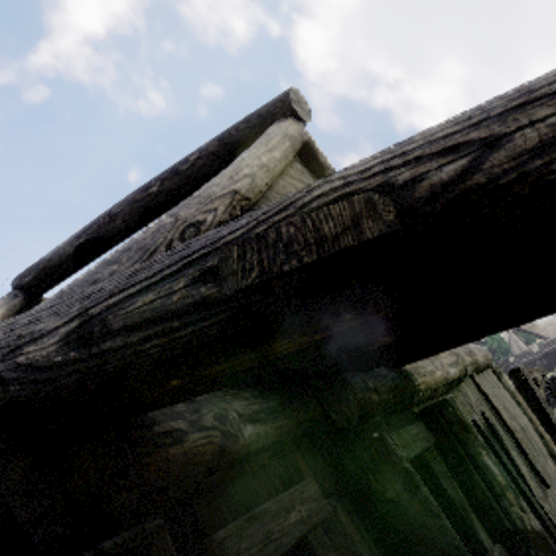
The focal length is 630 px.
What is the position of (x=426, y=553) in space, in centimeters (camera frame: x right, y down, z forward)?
(91, 166, 391)

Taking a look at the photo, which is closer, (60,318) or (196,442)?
(60,318)

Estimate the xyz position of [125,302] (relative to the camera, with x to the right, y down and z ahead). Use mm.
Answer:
(-452, 69, 1908)

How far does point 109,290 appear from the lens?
1985 millimetres

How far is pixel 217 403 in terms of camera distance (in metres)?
3.36

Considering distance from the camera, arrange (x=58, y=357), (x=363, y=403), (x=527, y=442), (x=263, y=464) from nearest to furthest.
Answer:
1. (x=58, y=357)
2. (x=263, y=464)
3. (x=363, y=403)
4. (x=527, y=442)

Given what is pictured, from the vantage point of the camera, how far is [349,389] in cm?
472

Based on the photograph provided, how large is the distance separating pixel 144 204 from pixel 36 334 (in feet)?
19.8

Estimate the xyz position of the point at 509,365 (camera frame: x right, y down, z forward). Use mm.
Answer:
(21460, 8034, 58021)

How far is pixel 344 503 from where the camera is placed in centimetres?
392

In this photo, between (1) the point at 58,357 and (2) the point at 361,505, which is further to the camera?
(2) the point at 361,505

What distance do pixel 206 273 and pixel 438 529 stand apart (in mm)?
2970

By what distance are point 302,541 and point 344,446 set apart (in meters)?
0.97

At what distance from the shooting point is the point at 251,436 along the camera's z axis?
11.0ft

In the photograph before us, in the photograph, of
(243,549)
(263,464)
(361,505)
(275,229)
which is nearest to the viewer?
(275,229)

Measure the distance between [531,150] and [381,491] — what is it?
3099 millimetres

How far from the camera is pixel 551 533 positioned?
694 cm

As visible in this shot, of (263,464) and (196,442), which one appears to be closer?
(196,442)

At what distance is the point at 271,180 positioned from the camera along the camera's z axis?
5671 millimetres

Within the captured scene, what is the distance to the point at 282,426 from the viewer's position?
371cm

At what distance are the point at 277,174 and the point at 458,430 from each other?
292 cm

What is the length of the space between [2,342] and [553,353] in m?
55.4

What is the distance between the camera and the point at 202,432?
9.83 feet
